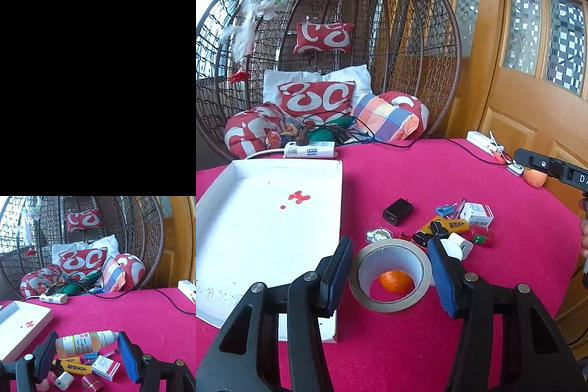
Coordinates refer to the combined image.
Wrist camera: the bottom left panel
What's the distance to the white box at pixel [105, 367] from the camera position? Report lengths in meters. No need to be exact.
0.20 meters

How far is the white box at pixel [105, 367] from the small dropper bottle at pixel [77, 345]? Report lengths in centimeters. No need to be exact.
14 centimeters

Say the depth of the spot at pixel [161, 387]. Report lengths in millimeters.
161 millimeters

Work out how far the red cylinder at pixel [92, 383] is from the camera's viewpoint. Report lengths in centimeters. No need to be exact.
17 centimeters

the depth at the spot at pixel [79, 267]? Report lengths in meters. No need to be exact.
0.89 meters

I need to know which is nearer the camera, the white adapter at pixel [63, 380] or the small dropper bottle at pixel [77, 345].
The small dropper bottle

